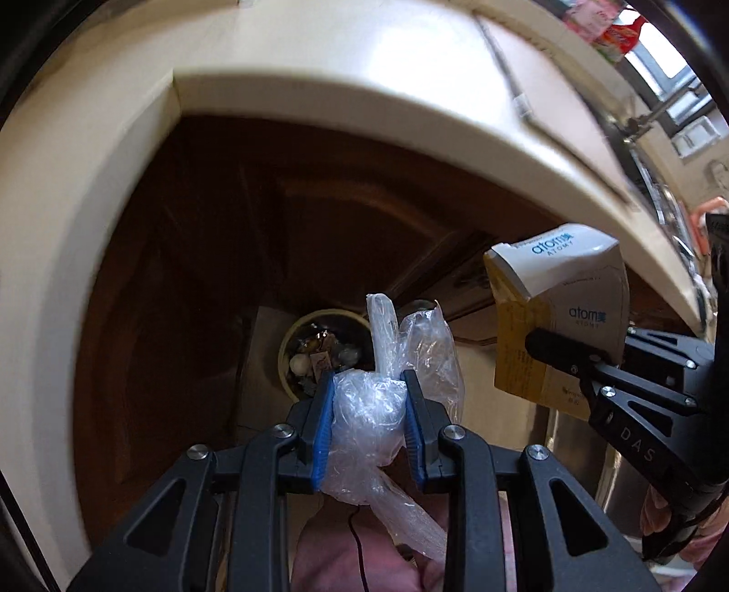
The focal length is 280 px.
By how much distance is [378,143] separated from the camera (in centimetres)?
18.1

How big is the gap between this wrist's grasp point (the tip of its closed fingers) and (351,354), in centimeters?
61.3

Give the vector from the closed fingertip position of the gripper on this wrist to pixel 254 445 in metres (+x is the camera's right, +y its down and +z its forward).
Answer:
(-0.031, 0.004, -0.061)

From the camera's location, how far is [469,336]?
0.766 m

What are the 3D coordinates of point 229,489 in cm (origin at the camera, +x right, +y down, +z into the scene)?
(-3.8, 5.2, 6.2)

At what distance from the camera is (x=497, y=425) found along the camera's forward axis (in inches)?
32.23

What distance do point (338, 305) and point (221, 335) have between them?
268mm

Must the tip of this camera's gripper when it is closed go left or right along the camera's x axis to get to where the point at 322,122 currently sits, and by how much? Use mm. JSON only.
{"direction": "left", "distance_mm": 28}

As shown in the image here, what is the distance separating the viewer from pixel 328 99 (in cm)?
14.1

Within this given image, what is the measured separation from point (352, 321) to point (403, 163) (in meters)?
0.469

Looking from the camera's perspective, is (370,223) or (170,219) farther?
(370,223)

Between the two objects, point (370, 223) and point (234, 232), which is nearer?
point (370, 223)

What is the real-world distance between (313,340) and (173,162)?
59.1cm

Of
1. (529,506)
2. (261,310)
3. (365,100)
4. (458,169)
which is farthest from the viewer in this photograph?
(261,310)

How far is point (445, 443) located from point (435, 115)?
0.572ft

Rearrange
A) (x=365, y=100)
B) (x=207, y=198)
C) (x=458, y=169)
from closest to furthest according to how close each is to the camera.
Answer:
(x=365, y=100)
(x=458, y=169)
(x=207, y=198)

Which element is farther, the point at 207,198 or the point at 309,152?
the point at 207,198

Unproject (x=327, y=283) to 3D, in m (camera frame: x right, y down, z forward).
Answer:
(-0.065, -0.046, 0.509)

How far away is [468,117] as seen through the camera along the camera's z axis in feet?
0.449

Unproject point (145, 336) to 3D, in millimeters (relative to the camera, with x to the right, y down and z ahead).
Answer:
(-213, 27, 215)

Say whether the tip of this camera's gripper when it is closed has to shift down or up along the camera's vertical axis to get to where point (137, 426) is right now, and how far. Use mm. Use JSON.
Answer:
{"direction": "down", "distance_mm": 85}

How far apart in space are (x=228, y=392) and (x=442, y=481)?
64.1cm

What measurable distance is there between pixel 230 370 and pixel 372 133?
577 mm

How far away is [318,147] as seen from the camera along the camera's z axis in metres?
0.195

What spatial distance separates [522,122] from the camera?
0.130 meters

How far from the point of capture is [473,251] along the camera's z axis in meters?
0.303

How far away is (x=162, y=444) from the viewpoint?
0.255m
